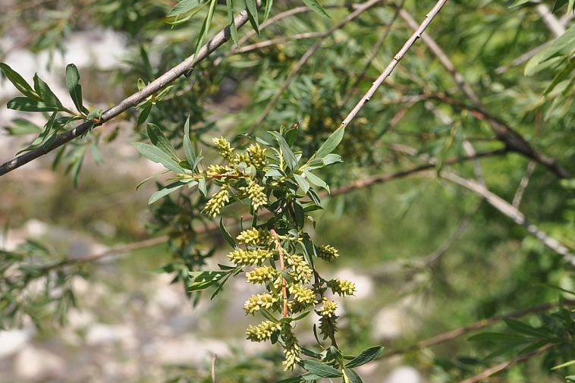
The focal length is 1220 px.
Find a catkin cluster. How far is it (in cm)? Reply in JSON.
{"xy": [274, 249], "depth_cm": 64.8}
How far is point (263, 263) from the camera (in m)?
0.664
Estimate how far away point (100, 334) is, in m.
3.490
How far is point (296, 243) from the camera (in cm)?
65.1
